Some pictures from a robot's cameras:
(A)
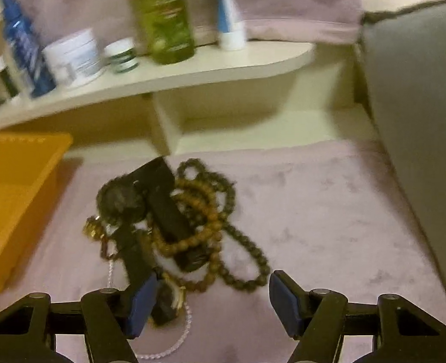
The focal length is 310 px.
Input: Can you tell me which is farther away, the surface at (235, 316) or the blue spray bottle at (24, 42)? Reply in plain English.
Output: The farther one is the blue spray bottle at (24, 42).
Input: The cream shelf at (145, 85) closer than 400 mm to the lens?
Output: Yes
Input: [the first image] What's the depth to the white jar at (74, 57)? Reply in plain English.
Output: I'd say 307 mm.
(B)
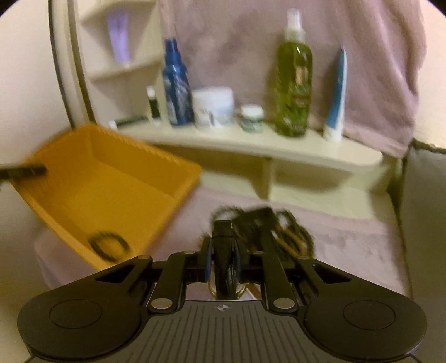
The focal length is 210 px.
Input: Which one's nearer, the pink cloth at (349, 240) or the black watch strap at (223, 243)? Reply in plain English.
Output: The black watch strap is closest.
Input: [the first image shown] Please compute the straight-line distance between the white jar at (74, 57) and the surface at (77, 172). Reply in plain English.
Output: Close to 140 mm.
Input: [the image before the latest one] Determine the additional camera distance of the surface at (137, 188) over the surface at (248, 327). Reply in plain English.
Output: Looks like 82 mm.
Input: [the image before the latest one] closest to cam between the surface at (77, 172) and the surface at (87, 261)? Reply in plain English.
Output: Closer: the surface at (87, 261)
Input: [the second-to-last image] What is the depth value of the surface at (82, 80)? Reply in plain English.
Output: Depth: 324 mm.
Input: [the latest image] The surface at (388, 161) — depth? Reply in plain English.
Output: It's 277 mm away.
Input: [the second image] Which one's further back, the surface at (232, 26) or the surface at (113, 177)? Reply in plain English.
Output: It's the surface at (113, 177).
